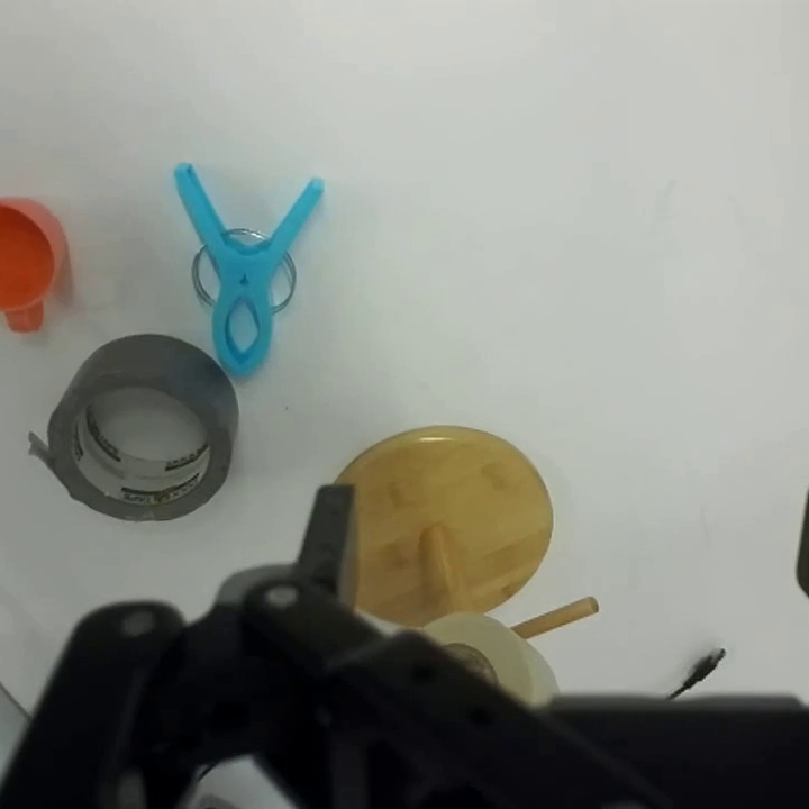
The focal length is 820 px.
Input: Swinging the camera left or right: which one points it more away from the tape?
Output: right
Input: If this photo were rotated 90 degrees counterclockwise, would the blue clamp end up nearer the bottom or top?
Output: bottom
